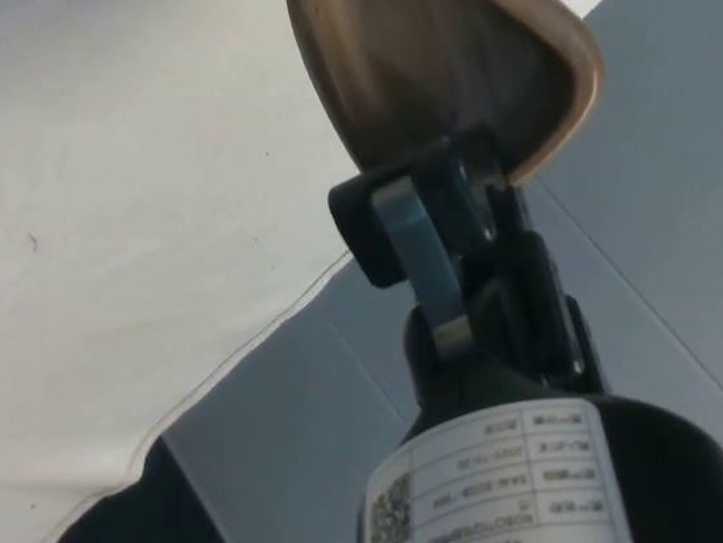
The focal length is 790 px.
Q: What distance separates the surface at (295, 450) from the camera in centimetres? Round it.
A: Approx. 140 centimeters.
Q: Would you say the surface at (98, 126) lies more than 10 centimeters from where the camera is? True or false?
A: True.
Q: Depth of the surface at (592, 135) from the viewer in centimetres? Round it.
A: Approx. 120 centimeters.
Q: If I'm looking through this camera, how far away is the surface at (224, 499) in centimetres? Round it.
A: Approx. 147 centimeters.
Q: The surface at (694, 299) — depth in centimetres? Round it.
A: Approx. 114 centimeters.
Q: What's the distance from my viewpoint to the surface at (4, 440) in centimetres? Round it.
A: Approx. 50 centimeters.
